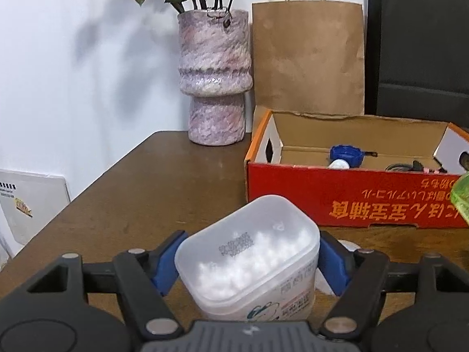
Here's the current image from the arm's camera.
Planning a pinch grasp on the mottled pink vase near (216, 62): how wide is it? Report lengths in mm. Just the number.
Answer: 125
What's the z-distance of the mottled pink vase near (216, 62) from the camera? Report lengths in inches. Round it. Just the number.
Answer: 19
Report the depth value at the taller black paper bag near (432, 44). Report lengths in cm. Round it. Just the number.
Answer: 43
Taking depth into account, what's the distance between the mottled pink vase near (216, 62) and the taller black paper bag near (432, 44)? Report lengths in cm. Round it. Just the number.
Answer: 37
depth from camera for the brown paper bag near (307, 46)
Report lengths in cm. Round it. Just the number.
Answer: 51
